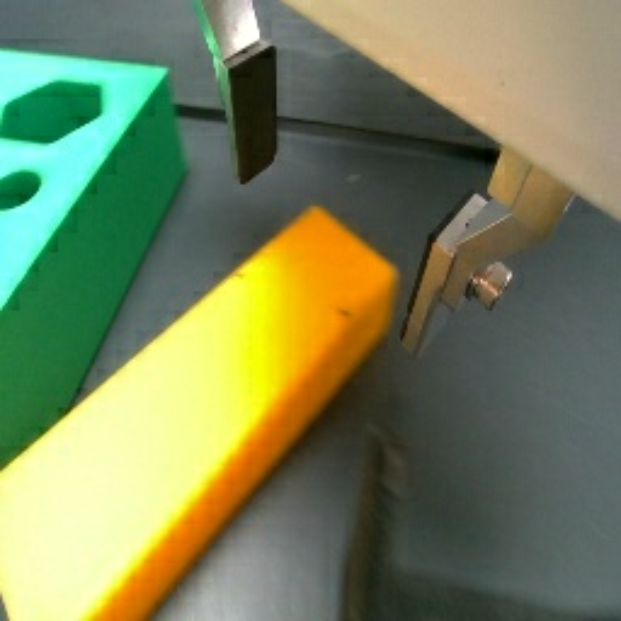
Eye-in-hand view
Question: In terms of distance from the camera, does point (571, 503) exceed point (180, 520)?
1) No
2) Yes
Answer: 2) Yes

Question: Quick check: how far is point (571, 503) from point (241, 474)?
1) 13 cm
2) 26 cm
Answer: 1) 13 cm

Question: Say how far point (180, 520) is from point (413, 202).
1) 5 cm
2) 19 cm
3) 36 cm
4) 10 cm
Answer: 2) 19 cm

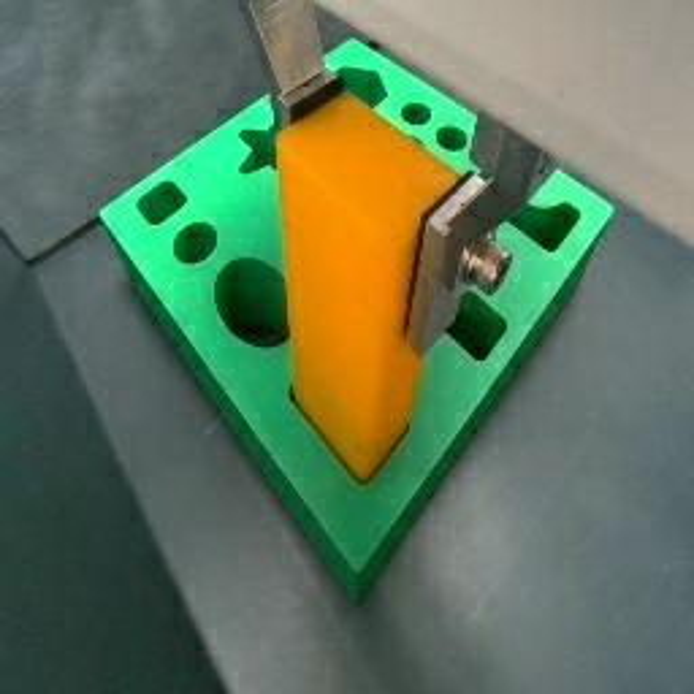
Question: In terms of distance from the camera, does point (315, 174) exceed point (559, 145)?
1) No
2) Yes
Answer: 2) Yes

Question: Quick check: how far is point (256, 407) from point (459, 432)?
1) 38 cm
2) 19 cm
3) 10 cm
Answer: 3) 10 cm

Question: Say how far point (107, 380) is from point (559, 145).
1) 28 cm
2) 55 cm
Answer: 1) 28 cm

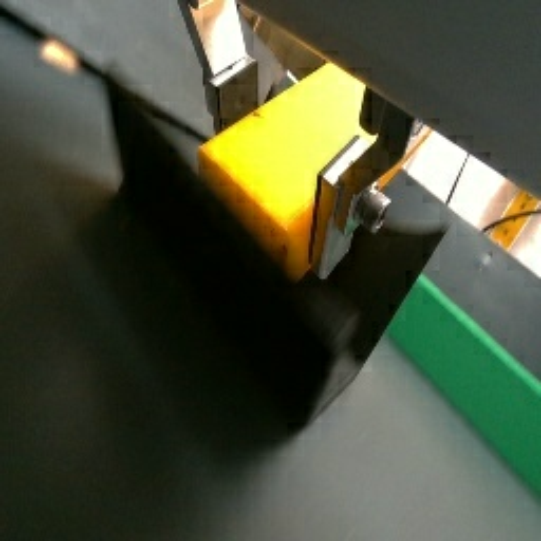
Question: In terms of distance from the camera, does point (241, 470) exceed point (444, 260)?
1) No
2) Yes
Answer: 1) No

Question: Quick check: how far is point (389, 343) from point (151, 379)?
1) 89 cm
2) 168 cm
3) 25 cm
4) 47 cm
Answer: 3) 25 cm

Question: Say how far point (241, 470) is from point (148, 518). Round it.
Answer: 3 cm

